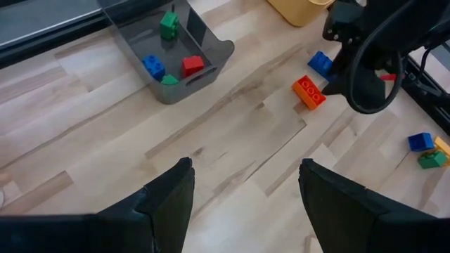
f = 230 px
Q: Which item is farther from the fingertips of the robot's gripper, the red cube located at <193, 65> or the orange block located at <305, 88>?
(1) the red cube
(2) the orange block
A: 2
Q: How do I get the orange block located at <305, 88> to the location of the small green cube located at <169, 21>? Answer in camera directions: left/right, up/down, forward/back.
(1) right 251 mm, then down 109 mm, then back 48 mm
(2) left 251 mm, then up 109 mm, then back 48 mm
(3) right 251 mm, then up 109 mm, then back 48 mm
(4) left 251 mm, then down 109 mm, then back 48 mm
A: 2
